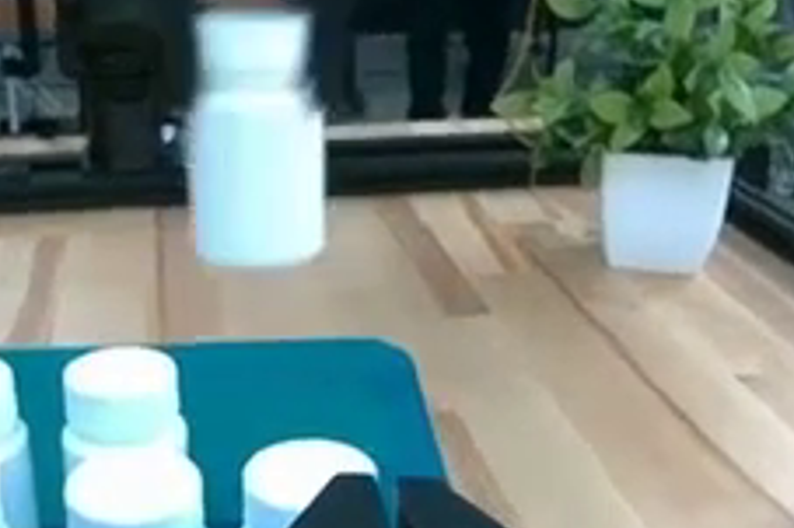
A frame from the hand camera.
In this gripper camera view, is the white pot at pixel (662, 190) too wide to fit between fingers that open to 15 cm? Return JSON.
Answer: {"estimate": false}
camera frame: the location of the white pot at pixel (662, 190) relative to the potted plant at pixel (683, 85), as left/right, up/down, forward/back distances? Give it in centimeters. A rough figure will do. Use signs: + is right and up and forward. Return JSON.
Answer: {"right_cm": 0, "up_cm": -5, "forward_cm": 3}
